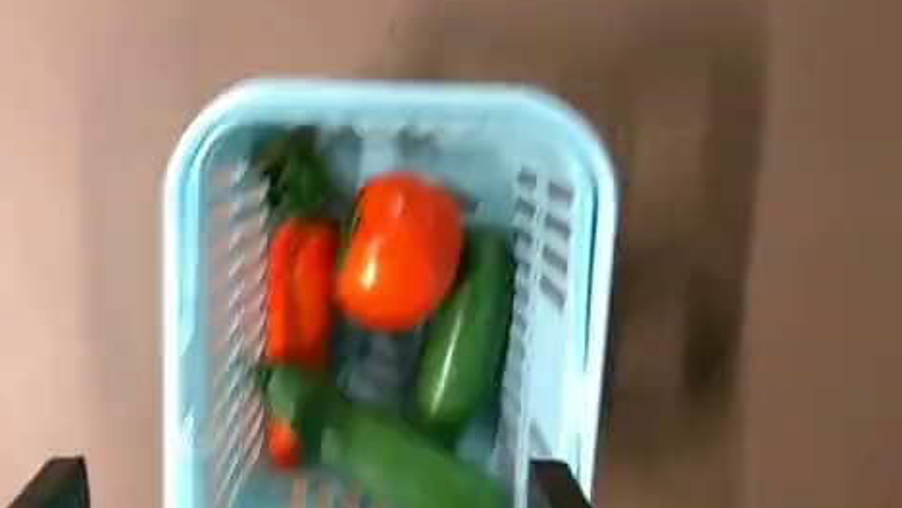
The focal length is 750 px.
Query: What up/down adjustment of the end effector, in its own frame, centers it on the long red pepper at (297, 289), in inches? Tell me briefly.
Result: It's 1.2 inches down.
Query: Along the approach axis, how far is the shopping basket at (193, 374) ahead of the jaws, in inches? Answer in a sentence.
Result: The approach depth from the fingertips to the shopping basket at (193, 374) is about 7.6 inches.
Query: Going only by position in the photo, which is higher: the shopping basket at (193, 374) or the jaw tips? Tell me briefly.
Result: The shopping basket at (193, 374) is higher in the photo.
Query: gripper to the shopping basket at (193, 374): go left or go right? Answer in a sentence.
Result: The shopping basket at (193, 374) is positioned to the gripper's left.
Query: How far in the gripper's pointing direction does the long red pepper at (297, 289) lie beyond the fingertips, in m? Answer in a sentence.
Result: Ignoring sideways offset, the long red pepper at (297, 289) is ahead of the fingertips along the gripper's axis by 0.293 metres.
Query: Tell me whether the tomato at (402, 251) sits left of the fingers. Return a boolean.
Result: false
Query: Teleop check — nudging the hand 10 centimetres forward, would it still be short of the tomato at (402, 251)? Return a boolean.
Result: true
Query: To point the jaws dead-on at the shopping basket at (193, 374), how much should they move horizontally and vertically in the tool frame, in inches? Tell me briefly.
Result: Shift 2.7 inches to the left and 1.9 inches down.
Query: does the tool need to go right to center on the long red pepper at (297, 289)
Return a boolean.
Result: false
